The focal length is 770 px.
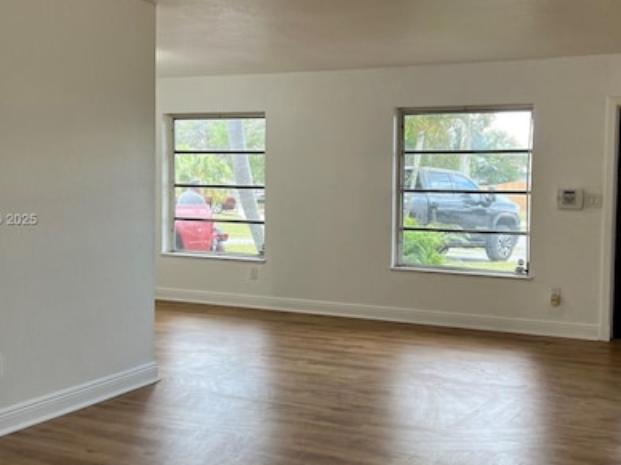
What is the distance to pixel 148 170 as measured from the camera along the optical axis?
468 centimetres

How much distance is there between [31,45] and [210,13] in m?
1.25

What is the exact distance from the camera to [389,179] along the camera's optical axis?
23.0 ft

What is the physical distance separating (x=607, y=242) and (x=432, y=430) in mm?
2971

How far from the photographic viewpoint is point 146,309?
478 cm

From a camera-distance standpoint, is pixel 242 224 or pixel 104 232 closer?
pixel 104 232

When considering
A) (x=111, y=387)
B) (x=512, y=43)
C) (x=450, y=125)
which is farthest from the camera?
(x=450, y=125)

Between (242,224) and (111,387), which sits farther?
(242,224)

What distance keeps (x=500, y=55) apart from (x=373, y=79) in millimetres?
1288

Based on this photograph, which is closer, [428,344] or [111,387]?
[111,387]

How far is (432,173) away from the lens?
6.95 meters

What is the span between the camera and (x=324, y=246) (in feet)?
24.1

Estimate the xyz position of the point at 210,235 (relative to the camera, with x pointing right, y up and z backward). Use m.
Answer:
(-1.04, -0.03, -8.09)

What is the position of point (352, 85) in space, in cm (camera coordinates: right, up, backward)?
(40, 137, -710)

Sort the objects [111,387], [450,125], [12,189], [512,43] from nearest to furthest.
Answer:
[12,189] → [111,387] → [512,43] → [450,125]

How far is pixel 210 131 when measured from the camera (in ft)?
26.3

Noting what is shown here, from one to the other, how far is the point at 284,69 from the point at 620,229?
332cm

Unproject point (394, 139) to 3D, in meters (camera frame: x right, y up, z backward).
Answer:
(0.77, 0.85, -6.97)

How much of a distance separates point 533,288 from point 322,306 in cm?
201

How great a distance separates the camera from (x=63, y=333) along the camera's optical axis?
4177 mm

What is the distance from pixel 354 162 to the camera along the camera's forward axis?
23.5 ft

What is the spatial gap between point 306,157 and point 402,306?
1695mm

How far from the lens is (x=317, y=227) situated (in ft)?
24.2
